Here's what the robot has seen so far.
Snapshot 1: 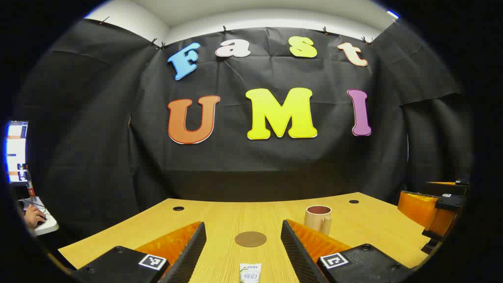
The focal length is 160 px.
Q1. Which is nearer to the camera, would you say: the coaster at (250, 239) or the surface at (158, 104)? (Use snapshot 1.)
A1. The coaster at (250, 239).

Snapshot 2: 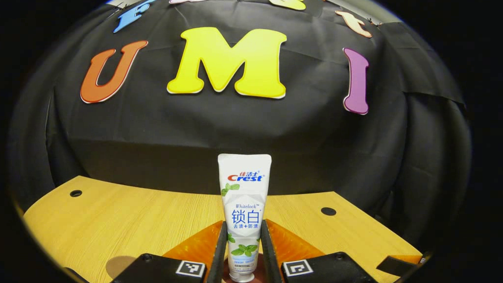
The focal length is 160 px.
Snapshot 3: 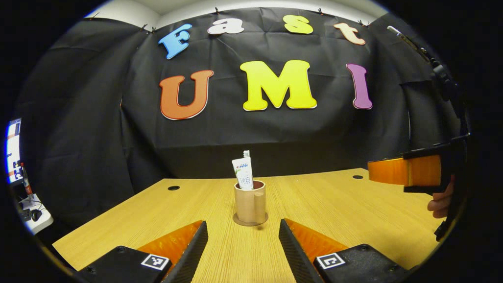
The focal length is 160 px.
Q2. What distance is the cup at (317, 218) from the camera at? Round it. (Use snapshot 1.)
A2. ~0.31 m.

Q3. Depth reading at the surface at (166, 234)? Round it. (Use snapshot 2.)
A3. ~0.23 m.

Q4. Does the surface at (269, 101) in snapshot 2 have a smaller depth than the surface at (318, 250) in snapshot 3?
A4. No.

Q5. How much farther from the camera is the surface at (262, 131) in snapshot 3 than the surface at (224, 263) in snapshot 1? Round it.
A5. 0.44 m.

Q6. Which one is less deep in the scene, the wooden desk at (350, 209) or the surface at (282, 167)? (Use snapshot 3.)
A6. The wooden desk at (350, 209).

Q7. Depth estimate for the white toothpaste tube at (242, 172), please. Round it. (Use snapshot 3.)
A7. ~0.32 m.

